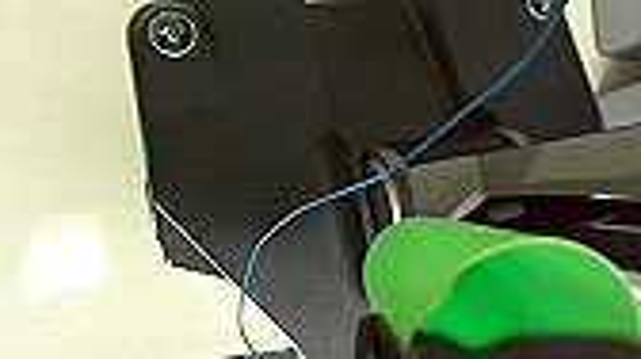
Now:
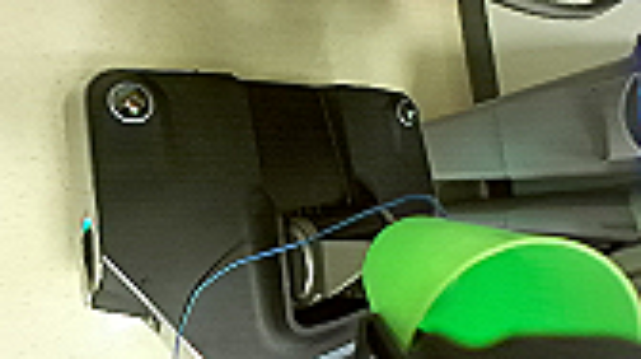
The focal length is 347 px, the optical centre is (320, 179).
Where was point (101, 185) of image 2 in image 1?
[149, 131]
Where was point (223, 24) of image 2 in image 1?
out of view
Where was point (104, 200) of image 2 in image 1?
[154, 145]
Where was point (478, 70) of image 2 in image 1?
out of view
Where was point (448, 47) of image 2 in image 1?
out of view
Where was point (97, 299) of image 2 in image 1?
[172, 256]
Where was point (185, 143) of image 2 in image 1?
[235, 73]
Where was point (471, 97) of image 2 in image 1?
out of view
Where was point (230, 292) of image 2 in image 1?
[300, 245]
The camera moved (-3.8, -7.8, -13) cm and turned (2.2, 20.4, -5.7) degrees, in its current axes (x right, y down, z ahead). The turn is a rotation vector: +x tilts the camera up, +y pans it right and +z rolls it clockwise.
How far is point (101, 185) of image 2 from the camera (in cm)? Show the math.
Match in image 1: (149, 131)
Lens distortion: small
With the camera's turn undone = (149, 131) rotated by (-2.2, -20.4, 5.7) degrees = (-37, 103)
Disparity in x = -37 − 101 = -138 px
Pixels from centre = -37 − 320 = -357 px
Depth = (focal length × move right − pixels from centre × move ahead) / disparity = (347 × (-3.8) − (-357) × (-13)) / (-138) = (-1318.6 − 4641) / (-138) = -5959.6 / (-138) = 43.2 cm
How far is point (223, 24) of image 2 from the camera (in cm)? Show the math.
Match in image 1: out of view, so can't triangulate
Depth by eye ≈ 84.3 cm
